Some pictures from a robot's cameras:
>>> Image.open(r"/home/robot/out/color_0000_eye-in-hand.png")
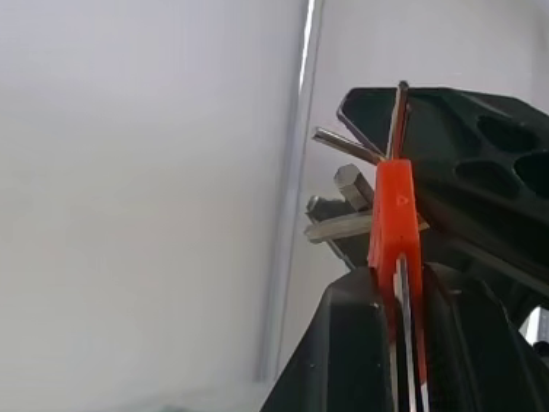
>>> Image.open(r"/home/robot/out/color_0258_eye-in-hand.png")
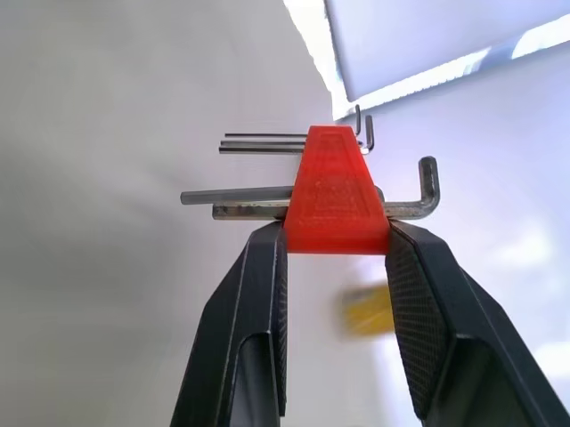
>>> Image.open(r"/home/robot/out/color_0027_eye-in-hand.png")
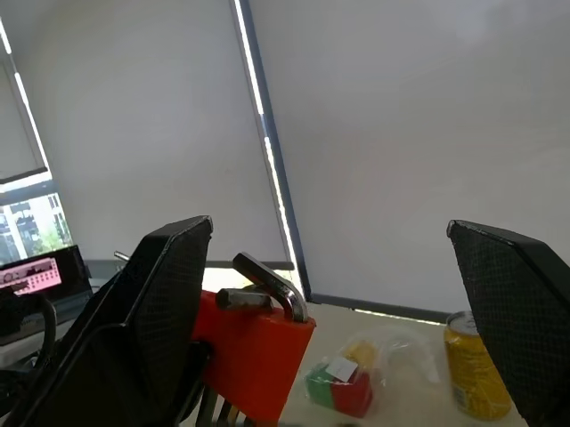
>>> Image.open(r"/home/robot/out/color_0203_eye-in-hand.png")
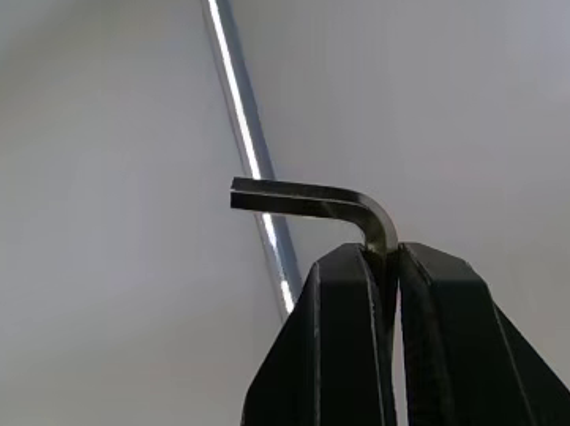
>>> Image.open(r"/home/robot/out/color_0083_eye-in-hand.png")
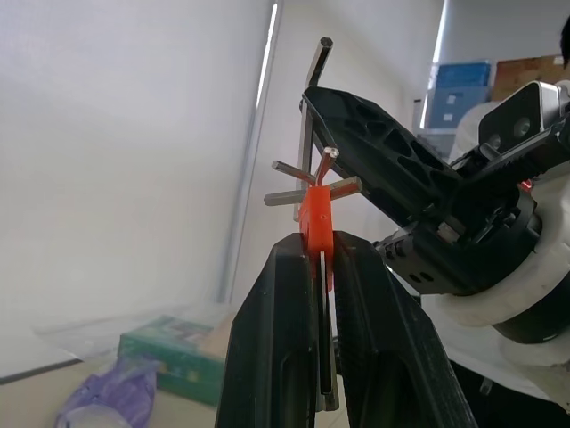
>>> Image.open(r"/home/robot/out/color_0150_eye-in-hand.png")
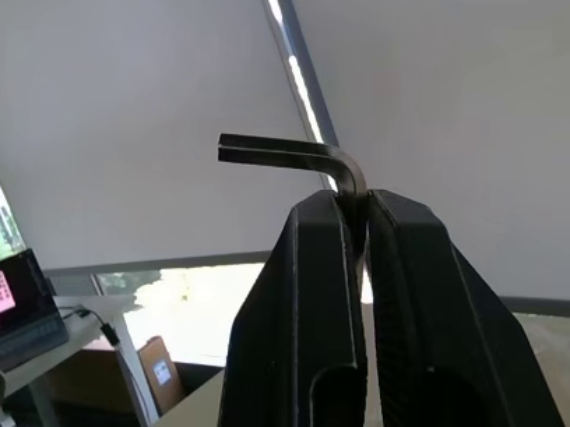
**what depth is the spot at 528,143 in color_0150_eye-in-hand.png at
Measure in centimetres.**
roughly 64.7 cm

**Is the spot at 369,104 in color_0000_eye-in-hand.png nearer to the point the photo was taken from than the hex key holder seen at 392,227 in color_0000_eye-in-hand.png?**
nope

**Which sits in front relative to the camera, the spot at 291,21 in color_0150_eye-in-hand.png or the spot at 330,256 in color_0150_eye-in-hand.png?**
the spot at 330,256 in color_0150_eye-in-hand.png

